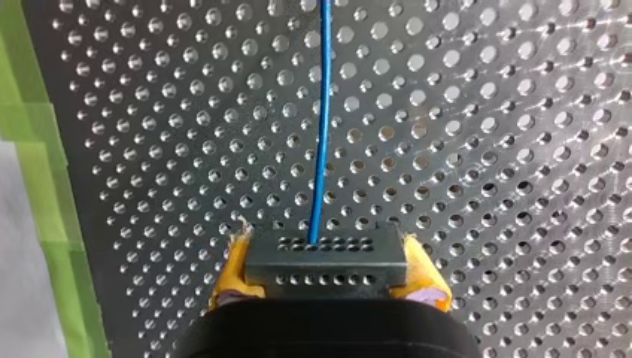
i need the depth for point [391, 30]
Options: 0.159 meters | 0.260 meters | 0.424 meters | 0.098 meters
0.260 meters
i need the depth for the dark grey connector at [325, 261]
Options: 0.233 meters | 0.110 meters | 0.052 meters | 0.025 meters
0.110 meters
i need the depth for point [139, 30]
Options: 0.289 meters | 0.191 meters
0.289 meters
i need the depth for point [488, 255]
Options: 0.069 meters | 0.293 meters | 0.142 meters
0.293 meters
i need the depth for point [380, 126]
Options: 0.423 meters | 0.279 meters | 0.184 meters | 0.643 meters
0.279 meters
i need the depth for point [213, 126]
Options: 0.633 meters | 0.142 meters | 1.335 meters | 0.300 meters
0.300 meters
